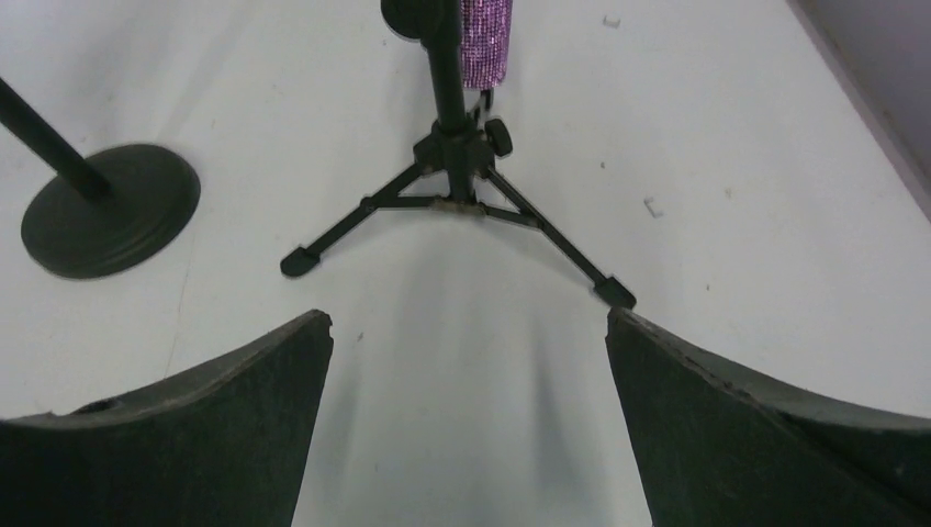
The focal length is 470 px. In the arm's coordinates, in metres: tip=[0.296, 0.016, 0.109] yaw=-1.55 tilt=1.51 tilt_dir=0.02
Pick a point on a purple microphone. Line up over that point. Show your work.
Purple microphone: at (486, 60)
Where the gripper would land: (487, 418)
Gap right in the picture: about 0.010 m
Gap up in the picture: about 0.171 m
Picture right, in the arm's axes = (cos(yaw), sin(yaw)) = (cos(-1.55), sin(-1.55)) = (0.021, -1.000)
Picture up, in the arm's axes = (-sin(yaw), cos(yaw)) = (1.000, 0.021)
Move = gap right * picture right + gap up * picture up = 0.010 * (0.021, -1.000) + 0.171 * (1.000, 0.021) = (0.171, -0.006) m
Target = tip + move = (0.296, 0.016) + (0.171, -0.006) = (0.467, 0.010) m
Length of the move = sqrt(0.171^2 + (-0.006)^2) = 0.171 m
Lined up already (within 0.02 m)? 0.171 >= 0.02, so no
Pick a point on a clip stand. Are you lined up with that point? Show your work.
Clip stand: at (111, 211)
Where the gripper would land: (487, 418)
Gap right in the picture: about -0.238 m
Gap up in the picture: about 0.132 m
Picture right, in the arm's axes = (cos(yaw), sin(yaw)) = (cos(-1.55), sin(-1.55)) = (0.021, -1.000)
Picture up, in the arm's axes = (-sin(yaw), cos(yaw)) = (1.000, 0.021)
Move = gap right * picture right + gap up * picture up = -0.238 * (0.021, -1.000) + 0.132 * (1.000, 0.021) = (0.127, 0.241) m
Target = tip + move = (0.296, 0.016) + (0.127, 0.241) = (0.423, 0.257) m
Length of the move = sqrt(0.127^2 + 0.241^2) = 0.272 m
Lined up (within 0.02 m)? 0.272 >= 0.02, so no
